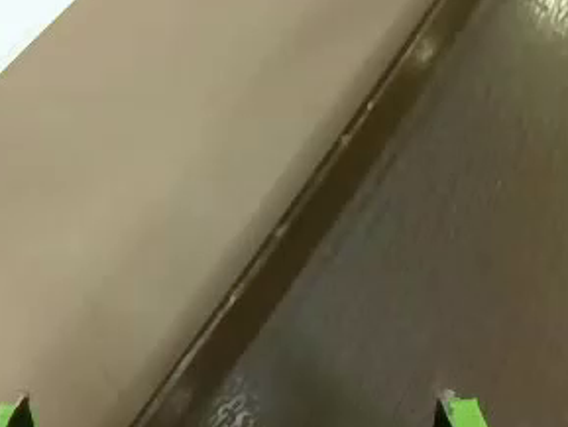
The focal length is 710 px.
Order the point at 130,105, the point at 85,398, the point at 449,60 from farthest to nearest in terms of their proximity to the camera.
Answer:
the point at 449,60
the point at 130,105
the point at 85,398

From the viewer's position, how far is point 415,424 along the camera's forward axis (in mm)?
254

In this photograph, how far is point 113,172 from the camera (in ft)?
0.827

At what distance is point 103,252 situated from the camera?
0.247 meters

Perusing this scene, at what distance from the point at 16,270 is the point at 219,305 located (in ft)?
0.242

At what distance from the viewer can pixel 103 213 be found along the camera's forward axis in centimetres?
24.9

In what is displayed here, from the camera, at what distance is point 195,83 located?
0.867ft

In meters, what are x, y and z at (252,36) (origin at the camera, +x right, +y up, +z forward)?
(-0.012, 0.069, 0.272)

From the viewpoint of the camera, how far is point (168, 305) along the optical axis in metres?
0.249

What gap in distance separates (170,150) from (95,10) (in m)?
0.064

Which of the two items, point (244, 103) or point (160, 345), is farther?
point (244, 103)

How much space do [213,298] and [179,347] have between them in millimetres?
21

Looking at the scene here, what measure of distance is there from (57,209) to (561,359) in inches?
8.07

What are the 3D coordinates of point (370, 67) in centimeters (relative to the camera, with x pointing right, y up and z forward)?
(3.5, 5.8, 28.1)

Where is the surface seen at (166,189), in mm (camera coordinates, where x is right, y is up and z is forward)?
(-43, 9, 255)

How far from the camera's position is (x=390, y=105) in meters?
0.256

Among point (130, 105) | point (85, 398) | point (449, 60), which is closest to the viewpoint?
point (85, 398)

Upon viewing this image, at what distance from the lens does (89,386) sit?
0.781 feet

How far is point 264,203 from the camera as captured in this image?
0.262m

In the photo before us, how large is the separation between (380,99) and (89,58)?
0.110 metres

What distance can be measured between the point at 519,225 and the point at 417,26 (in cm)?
8.9

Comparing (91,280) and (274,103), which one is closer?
(91,280)

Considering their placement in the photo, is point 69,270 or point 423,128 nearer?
point 69,270
